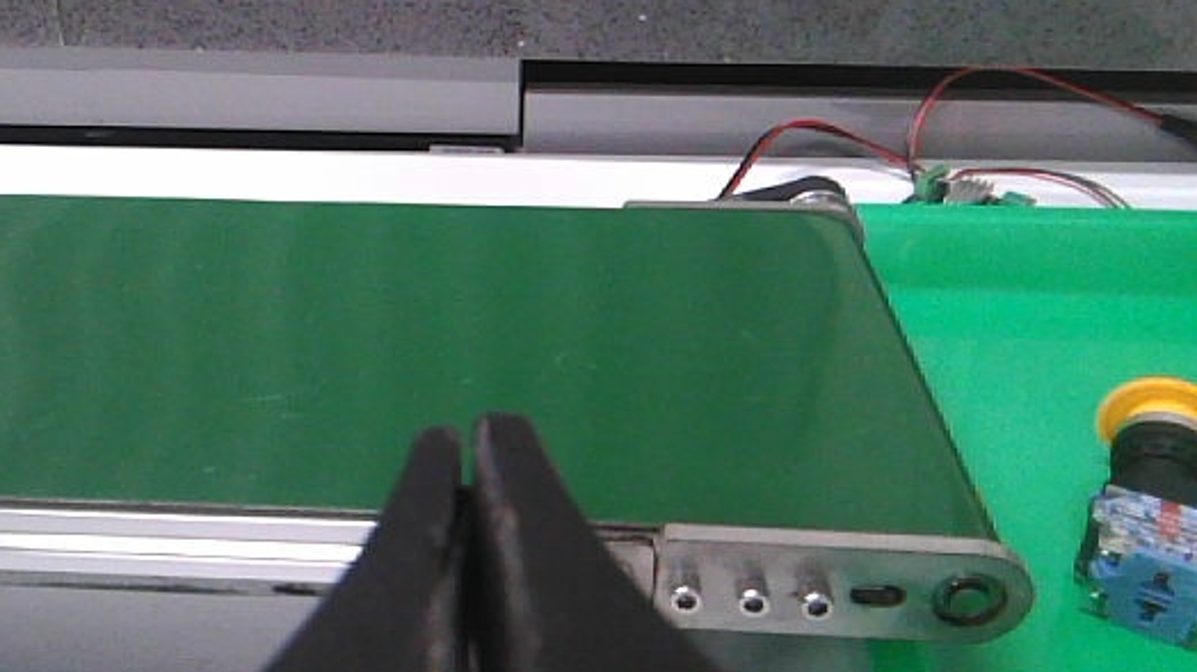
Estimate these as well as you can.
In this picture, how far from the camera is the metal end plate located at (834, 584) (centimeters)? About 25.2 cm.
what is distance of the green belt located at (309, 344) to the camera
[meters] About 0.319 m.
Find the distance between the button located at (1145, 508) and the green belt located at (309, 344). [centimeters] About 23.5 cm.
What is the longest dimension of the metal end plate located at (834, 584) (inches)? About 3.3 in.
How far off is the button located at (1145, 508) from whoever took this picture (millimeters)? About 311 mm.
